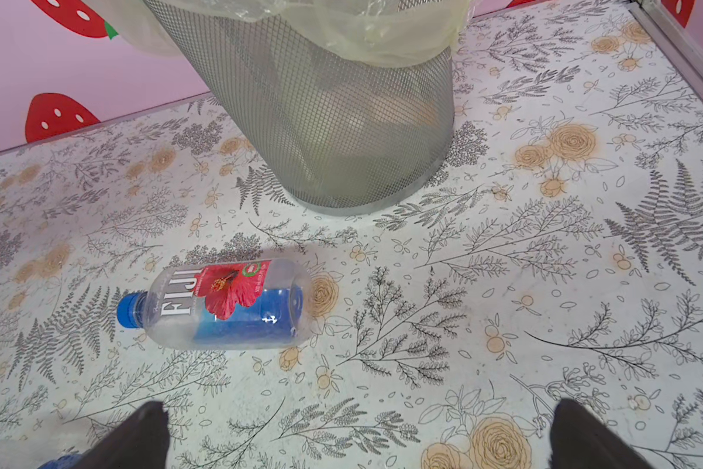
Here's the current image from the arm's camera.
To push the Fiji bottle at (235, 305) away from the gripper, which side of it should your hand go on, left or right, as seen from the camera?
Right
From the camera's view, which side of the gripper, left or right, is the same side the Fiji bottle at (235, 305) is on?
Left
